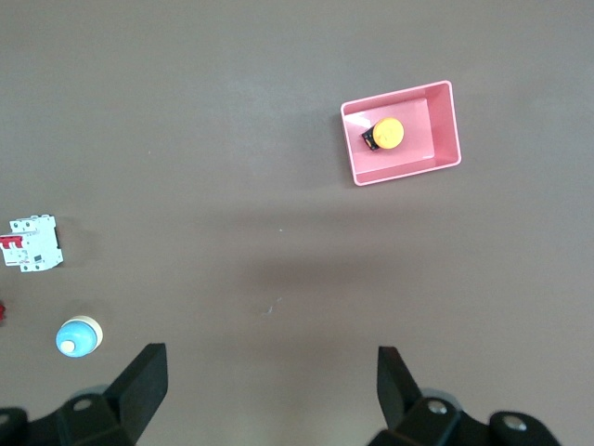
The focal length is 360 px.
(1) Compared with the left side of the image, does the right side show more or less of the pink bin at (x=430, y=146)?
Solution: more
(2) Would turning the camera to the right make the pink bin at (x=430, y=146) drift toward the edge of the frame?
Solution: no
